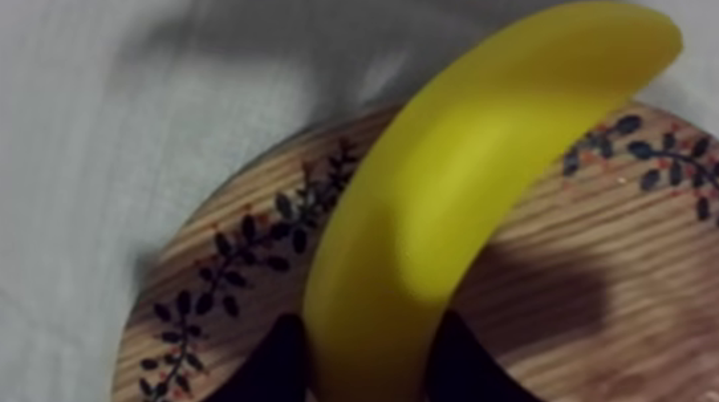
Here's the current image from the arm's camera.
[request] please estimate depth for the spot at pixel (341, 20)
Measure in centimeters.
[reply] The camera is 16.2cm from the spot at pixel (341, 20).
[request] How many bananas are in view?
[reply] There is one banana.
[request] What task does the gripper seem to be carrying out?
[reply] Picking up or placing a banana
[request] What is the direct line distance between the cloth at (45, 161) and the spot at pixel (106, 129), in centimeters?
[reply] Straight line: 3.5cm.
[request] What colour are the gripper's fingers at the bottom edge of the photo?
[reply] Black
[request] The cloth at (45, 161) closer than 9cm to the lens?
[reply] Nope.
